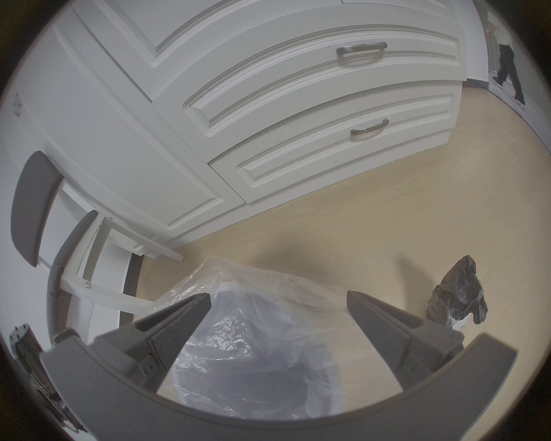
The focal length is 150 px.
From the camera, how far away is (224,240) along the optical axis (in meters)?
0.559

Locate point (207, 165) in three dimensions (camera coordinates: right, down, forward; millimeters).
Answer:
(-170, -137, 340)

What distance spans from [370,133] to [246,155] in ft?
1.048

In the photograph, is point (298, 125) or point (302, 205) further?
point (302, 205)

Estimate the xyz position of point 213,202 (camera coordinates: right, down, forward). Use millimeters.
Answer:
(-196, -58, 453)

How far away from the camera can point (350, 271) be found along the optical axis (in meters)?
0.323

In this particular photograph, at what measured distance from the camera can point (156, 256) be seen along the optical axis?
746 millimetres

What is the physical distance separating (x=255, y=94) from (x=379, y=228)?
41.1cm

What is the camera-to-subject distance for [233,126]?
26.6cm

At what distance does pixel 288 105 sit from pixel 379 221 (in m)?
0.350

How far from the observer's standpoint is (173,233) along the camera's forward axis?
555 mm

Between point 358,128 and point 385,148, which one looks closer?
point 358,128

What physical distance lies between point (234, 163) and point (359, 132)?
31.3cm

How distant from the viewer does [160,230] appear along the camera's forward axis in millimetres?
523

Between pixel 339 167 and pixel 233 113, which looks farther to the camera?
pixel 339 167

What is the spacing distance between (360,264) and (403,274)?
0.105m

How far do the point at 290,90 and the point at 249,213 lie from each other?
0.400 meters

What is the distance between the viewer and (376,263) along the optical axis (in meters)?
0.302

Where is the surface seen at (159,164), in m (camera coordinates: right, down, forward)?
(-0.295, -0.143, 0.306)

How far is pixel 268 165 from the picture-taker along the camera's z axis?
36.7cm

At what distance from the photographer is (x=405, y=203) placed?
329 mm
